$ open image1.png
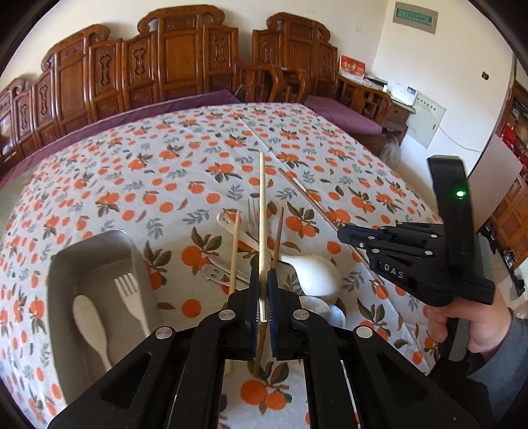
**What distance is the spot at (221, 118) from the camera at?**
About 49.4 cm

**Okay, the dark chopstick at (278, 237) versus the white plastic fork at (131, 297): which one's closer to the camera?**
The white plastic fork

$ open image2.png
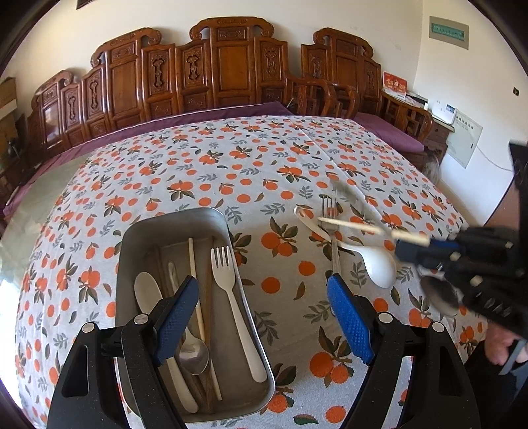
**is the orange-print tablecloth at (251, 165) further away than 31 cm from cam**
Yes

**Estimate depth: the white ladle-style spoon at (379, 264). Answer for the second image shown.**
About 21.7 cm

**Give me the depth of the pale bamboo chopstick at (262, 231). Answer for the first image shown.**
About 16.0 cm

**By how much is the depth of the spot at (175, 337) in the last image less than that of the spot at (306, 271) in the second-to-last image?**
13.1 cm

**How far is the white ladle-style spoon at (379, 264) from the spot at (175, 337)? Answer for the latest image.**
About 23.0 cm

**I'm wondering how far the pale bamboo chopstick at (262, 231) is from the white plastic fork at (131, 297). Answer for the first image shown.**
About 15.6 cm

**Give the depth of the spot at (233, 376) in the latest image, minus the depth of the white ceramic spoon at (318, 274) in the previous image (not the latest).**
-5.6 cm

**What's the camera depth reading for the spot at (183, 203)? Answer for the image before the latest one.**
About 27.8 cm

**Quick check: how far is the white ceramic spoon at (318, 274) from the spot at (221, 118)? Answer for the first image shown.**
About 48.2 cm

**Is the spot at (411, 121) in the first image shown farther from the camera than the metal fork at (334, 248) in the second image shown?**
Yes

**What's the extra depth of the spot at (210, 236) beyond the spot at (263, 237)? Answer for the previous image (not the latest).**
About 9.2 cm

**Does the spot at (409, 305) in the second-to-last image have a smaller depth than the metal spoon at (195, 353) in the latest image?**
No

